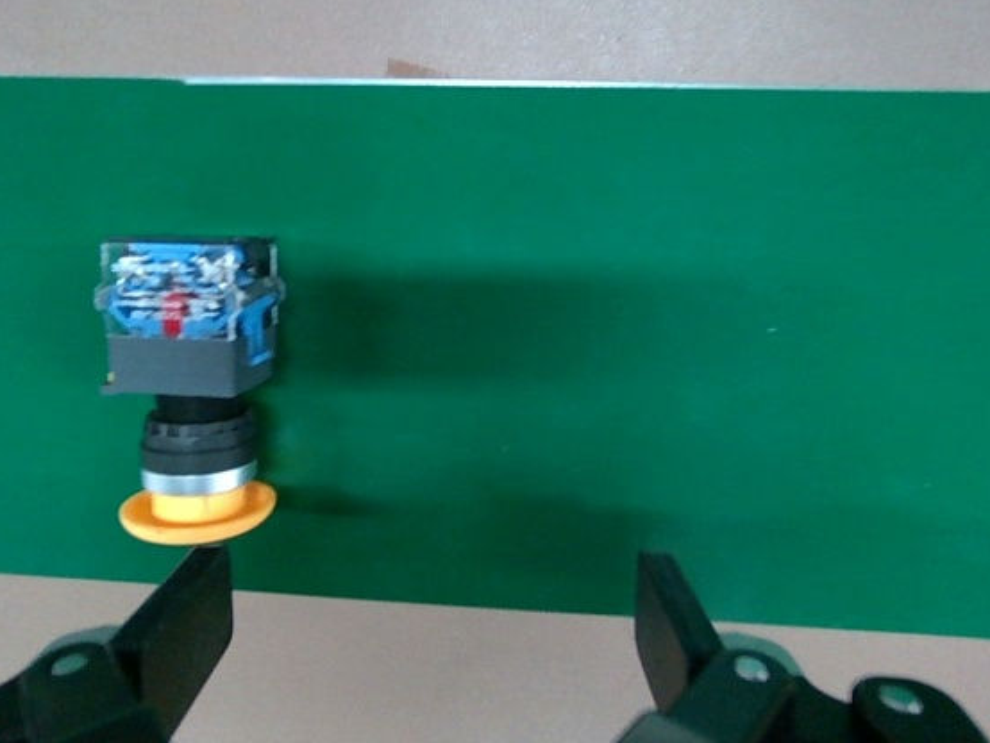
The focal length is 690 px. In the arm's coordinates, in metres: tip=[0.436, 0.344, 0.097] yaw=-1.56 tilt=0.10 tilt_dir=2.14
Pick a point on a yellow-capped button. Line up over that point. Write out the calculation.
Yellow-capped button: pixel (186, 395)
Spot straight below the gripper: (455, 508)
Offset right in the picture: about -0.061 m
Offset up in the picture: about 0.041 m
Picture right, in the arm's axes = (cos(yaw), sin(yaw)) = (cos(-1.56), sin(-1.56)) = (0.011, -1.000)
Picture up, in the arm's axes = (-sin(yaw), cos(yaw)) = (1.000, 0.011)
Move = offset right * picture right + offset up * picture up = -0.061 * (0.011, -1.000) + 0.041 * (1.000, 0.011) = (0.040, 0.061) m
Target = tip + move = (0.436, 0.344) + (0.040, 0.061) = (0.476, 0.405) m
Distance to move = sqrt(0.040^2 + 0.061^2) = 0.073 m
Lined up to begin with (within 0.02 m)? 0.073 >= 0.02, so no
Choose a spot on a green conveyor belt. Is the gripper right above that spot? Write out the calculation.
Green conveyor belt: pixel (660, 334)
Spot straight below the gripper: (455, 508)
Offset right in the picture: about 0.056 m
Offset up in the picture: about 0.050 m
Picture right, in the arm's axes = (cos(yaw), sin(yaw)) = (cos(-1.56), sin(-1.56)) = (0.011, -1.000)
Picture up, in the arm's axes = (-sin(yaw), cos(yaw)) = (1.000, 0.011)
Move = offset right * picture right + offset up * picture up = 0.056 * (0.011, -1.000) + 0.050 * (1.000, 0.011) = (0.051, -0.055) m
Target = tip + move = (0.436, 0.344) + (0.051, -0.055) = (0.487, 0.289) m
Distance to move = sqrt(0.051^2 + (-0.055)^2) = 0.075 m
Lined up (within 0.02 m)? 0.075 >= 0.02, so no
